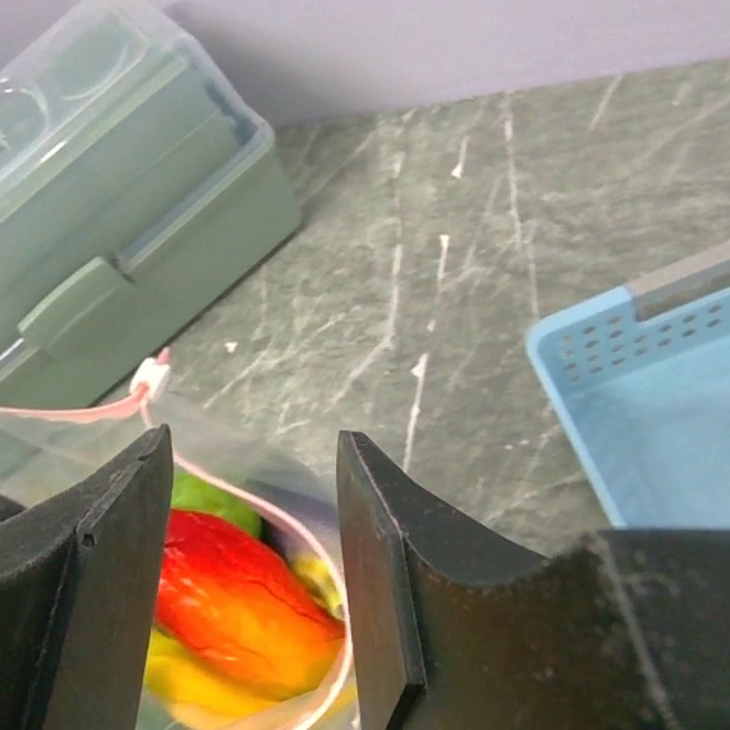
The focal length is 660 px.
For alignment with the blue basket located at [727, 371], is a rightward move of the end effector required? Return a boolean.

True

